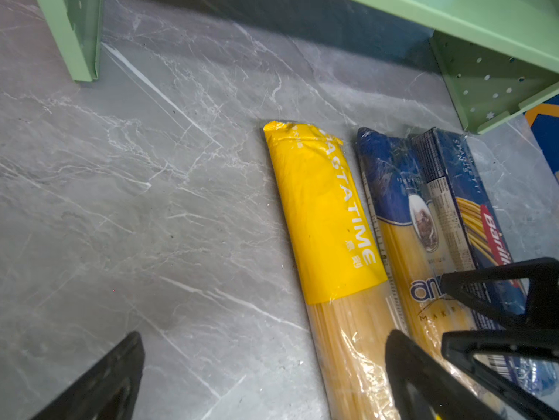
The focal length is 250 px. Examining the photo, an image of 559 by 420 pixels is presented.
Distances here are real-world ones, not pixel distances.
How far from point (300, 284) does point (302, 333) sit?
0.119ft

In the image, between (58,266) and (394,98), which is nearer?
(58,266)

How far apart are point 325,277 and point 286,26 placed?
285 millimetres

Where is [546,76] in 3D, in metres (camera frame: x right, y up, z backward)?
(0.324, 0.151, -0.317)

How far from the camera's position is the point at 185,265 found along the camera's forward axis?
18.4 cm

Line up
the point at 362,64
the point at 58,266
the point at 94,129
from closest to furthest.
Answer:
the point at 58,266
the point at 94,129
the point at 362,64

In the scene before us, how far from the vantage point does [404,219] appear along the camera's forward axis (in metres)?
0.250

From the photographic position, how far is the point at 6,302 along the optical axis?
13.8cm

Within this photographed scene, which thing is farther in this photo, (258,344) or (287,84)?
(287,84)

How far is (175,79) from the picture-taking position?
22.3cm

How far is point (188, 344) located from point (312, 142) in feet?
0.599

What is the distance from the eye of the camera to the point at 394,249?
248 millimetres

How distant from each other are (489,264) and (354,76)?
25.2 centimetres

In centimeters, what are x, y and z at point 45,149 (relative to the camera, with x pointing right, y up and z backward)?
(-16.7, 4.0, -16.6)

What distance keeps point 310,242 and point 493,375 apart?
0.415 feet

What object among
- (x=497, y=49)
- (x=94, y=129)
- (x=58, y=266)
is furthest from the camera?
(x=497, y=49)

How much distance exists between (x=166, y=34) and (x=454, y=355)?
1.091 ft

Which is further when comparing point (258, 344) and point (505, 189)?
point (505, 189)

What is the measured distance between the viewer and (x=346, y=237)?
8.35 inches

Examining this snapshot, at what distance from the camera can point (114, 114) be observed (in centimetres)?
19.2

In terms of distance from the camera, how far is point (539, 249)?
385mm

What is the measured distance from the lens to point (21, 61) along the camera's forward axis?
175mm

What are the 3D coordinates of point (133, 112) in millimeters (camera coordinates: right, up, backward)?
(-122, 76, -199)
